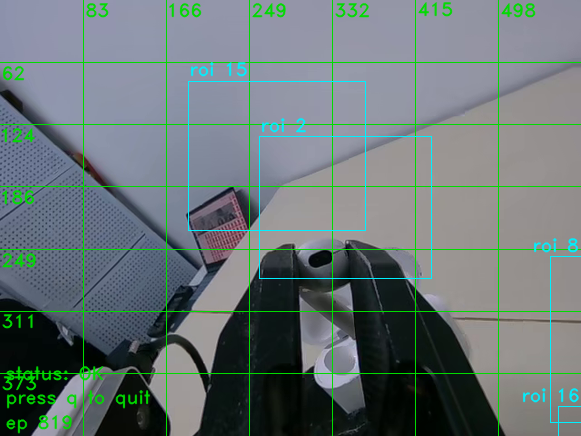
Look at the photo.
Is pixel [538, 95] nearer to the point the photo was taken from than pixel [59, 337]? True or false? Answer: True
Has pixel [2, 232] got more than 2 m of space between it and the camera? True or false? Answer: False
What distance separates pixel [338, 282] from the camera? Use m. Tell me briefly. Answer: That's 0.096 m.
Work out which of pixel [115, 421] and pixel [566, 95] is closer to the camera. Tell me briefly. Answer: Pixel [115, 421], it seems.
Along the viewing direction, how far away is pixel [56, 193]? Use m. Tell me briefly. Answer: The depth is 1.207 m.
